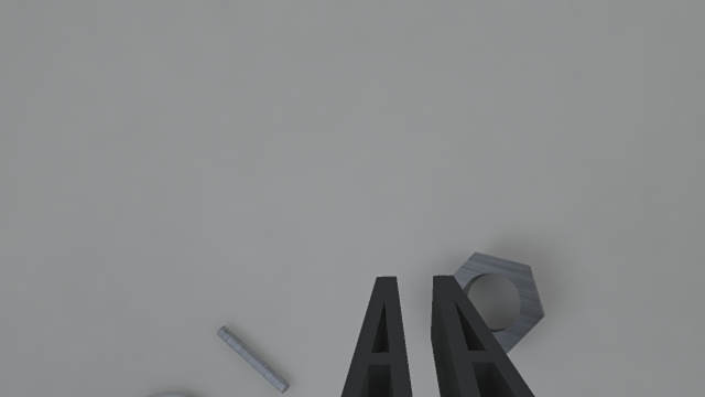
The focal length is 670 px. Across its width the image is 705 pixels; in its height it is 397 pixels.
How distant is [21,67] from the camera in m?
0.33

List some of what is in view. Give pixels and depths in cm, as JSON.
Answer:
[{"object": "nut", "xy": [523, 286], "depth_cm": 23.2}]

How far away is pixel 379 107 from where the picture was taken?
0.899 feet

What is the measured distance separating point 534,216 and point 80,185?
206 millimetres

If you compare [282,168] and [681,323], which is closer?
[681,323]

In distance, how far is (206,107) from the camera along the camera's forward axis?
0.30m

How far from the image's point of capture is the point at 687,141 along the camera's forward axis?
23.7 centimetres

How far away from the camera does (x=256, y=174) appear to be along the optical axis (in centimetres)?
28.7

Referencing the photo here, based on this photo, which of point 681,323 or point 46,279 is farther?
point 46,279

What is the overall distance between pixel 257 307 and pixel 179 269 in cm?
4.1

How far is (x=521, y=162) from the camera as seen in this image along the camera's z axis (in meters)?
0.25

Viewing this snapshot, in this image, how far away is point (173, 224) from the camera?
29.7 centimetres

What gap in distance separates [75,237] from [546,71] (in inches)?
8.70

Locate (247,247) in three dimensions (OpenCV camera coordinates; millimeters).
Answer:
(-45, 21, 285)

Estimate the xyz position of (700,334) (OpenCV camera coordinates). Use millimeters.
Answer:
(119, 47, 229)

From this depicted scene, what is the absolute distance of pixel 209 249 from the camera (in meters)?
0.29

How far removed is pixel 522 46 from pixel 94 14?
0.20m

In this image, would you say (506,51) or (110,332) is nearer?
(506,51)
